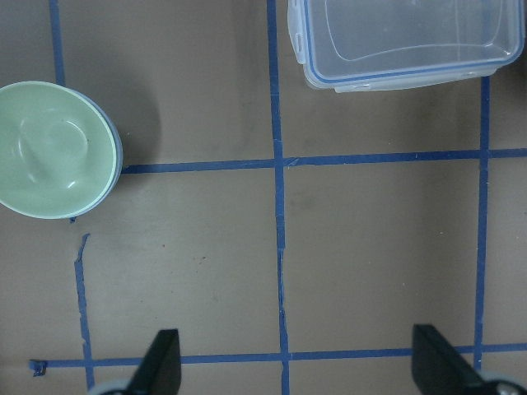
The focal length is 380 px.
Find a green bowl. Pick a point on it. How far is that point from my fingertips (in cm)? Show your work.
Where the fingertips would meet: at (293, 335), depth ≈ 16.0 cm
Green bowl: at (61, 148), depth ≈ 43.4 cm
Forward = object depth − fingertip depth = 43.4 − 16.0 = 27.4 cm
Right of the fingertips ≈ -24.3 cm
Down from the fingertips ≈ -11.3 cm
Straight-line distance = √(forward² + right² + down²) = √(27.4² + (-24.3)² + (-11.3)²) = 38.3 cm
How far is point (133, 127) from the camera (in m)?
0.45
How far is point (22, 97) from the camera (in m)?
0.38
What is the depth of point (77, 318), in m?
0.47
